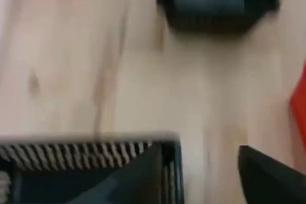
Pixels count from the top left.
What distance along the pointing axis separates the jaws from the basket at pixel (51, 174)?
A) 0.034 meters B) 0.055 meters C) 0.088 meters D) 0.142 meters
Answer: C)
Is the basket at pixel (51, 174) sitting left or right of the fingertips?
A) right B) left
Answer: B)
